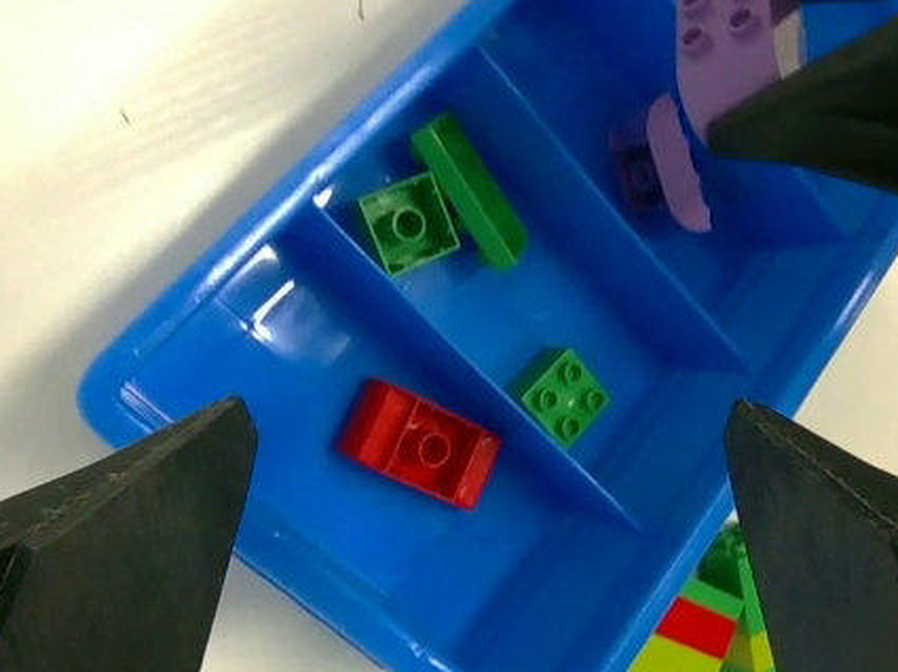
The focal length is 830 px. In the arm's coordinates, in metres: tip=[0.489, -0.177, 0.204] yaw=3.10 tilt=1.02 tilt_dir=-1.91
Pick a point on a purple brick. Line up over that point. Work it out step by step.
Purple brick: at (738, 20)
Going straight down, the gripper lands at: (293, 404)
Offset right in the picture ≈ 0.115 m
Offset up in the picture ≈ 0.123 m
Picture right, in the arm's axes = (cos(yaw), sin(yaw)) = (cos(3.10), sin(3.10)) = (-0.999, 0.042)
Picture up, in the arm's axes = (-sin(yaw), cos(yaw)) = (-0.042, -0.999)
Move = offset right · picture right + offset up · picture up = 0.115 · (-0.999, 0.042) + 0.123 · (-0.042, -0.999) = (-0.120, -0.118) m
Goal = tip + move = (0.489, -0.177) + (-0.120, -0.118) = (0.369, -0.295) m
Length of the move = √((-0.120)² + (-0.118)²) = 0.168 m
Lined up to begin with (within 0.02 m)? 0.168 ≥ 0.02, so no
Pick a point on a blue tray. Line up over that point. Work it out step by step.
Blue tray: at (512, 607)
Going straight down, the gripper lands at: (293, 404)
Offset right in the picture ≈ 0.087 m
Offset up in the picture ≈ -0.084 m
Picture right, in the arm's axes = (cos(yaw), sin(yaw)) = (cos(3.10), sin(3.10)) = (-0.999, 0.042)
Picture up, in the arm's axes = (-sin(yaw), cos(yaw)) = (-0.042, -0.999)
Move = offset right · picture right + offset up · picture up = 0.087 · (-0.999, 0.042) + (-0.084) · (-0.042, -0.999) = (-0.083, 0.088) m
Goal = tip + move = (0.489, -0.177) + (-0.083, 0.088) = (0.406, -0.089) m
Length of the move = √((-0.083)² + 0.088²) = 0.121 m
Lined up to begin with (within 0.02 m)? 0.121 ≥ 0.02, so no
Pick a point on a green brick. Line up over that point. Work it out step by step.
Green brick: at (410, 222)
Going straight down, the gripper lands at: (293, 404)
Offset right in the picture ≈ 0.042 m
Offset up in the picture ≈ 0.071 m
Picture right, in the arm's axes = (cos(yaw), sin(yaw)) = (cos(3.10), sin(3.10)) = (-0.999, 0.042)
Picture up, in the arm's axes = (-sin(yaw), cos(yaw)) = (-0.042, -0.999)
Move = offset right · picture right + offset up · picture up = 0.042 · (-0.999, 0.042) + 0.071 · (-0.042, -0.999) = (-0.045, -0.069) m
Goal = tip + move = (0.489, -0.177) + (-0.045, -0.069) = (0.444, -0.246) m
Length of the move = √((-0.045)² + (-0.069)²) = 0.082 m
Lined up to begin with (within 0.02 m)? 0.082 ≥ 0.02, so no
